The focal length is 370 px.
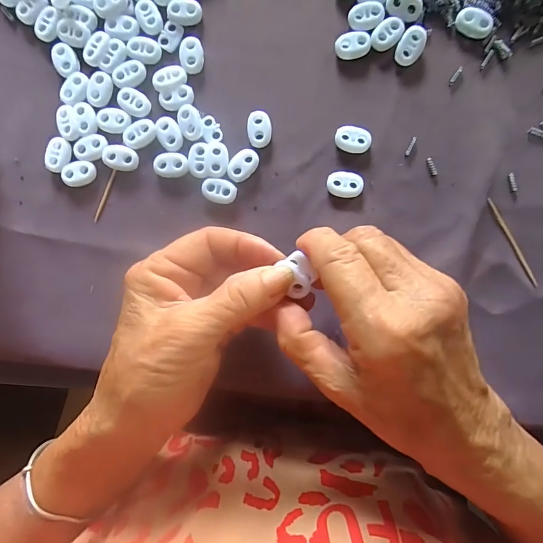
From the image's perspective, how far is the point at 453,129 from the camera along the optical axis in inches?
9.23

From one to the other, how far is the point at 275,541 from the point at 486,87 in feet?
0.959

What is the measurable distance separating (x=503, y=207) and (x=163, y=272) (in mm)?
210

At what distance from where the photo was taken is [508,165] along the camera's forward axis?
232 millimetres

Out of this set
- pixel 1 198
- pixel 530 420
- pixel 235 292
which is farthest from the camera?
pixel 1 198

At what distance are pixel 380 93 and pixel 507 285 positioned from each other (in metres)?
0.145

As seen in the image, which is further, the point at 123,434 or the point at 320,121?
the point at 320,121

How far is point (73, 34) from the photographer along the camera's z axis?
9.56 inches

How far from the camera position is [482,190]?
23.2cm

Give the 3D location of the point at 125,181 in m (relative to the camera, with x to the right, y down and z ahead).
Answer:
(-0.098, -0.060, 0.249)

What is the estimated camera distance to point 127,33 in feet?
0.793

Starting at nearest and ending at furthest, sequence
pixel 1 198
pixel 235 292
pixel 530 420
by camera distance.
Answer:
pixel 235 292, pixel 530 420, pixel 1 198

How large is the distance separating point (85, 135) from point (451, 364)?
252 mm

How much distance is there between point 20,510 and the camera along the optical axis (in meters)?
0.201

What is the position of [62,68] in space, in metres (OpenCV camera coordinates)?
(-0.137, -0.133, 0.243)

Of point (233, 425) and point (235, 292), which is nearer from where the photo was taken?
point (235, 292)

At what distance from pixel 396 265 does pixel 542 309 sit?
0.134 m

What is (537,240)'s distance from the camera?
23.3 cm

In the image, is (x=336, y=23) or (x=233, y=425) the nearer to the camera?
(x=336, y=23)

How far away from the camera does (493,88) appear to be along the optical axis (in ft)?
0.769

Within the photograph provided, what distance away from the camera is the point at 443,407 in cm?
15.0

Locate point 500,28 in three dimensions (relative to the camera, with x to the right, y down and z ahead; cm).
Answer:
(14.4, -15.3, 23.3)

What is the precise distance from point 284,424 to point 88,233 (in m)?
0.201
